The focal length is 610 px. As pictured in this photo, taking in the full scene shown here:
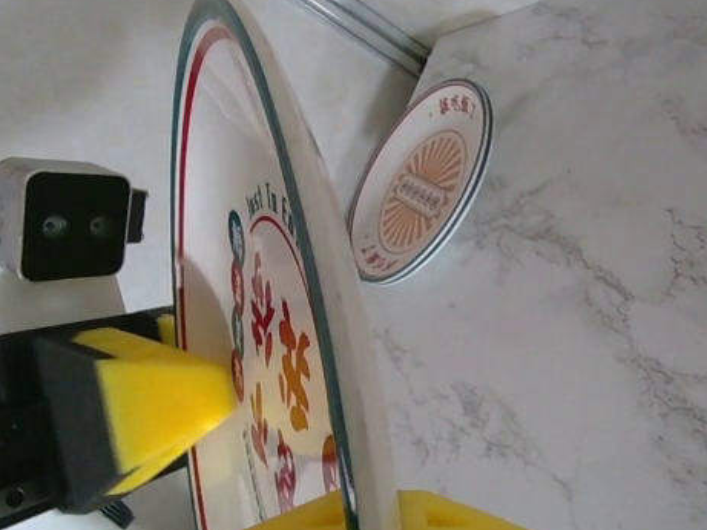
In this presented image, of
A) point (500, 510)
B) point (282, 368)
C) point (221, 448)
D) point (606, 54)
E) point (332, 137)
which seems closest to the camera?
point (282, 368)

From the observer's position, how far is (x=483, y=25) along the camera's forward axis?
60.6cm

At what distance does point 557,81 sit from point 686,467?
1.009ft

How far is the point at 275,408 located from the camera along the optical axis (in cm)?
14.8

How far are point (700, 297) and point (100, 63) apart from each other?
1.930ft

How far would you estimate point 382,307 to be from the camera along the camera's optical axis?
0.558m

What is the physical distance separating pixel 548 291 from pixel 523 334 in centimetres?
3.2

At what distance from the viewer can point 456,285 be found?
47.2 centimetres

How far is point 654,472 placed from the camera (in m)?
0.275

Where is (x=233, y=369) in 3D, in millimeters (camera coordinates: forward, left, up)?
(181, 36, -32)

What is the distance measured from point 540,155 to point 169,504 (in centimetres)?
58.6

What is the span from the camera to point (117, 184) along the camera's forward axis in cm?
24.0

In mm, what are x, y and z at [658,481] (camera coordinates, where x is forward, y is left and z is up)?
(271, -143, -101)

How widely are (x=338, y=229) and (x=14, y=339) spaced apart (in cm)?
18.7

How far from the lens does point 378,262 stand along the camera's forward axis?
0.559m

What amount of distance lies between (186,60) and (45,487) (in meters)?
0.158

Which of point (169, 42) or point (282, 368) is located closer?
point (282, 368)

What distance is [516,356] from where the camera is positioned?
385 mm

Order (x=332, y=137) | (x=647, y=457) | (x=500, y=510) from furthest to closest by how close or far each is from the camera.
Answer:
1. (x=332, y=137)
2. (x=500, y=510)
3. (x=647, y=457)

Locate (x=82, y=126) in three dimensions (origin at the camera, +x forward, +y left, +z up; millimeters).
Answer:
(631, 277, 141)

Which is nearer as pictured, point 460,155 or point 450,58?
point 460,155

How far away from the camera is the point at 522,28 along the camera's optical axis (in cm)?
53.9

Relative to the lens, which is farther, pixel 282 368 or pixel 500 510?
pixel 500 510
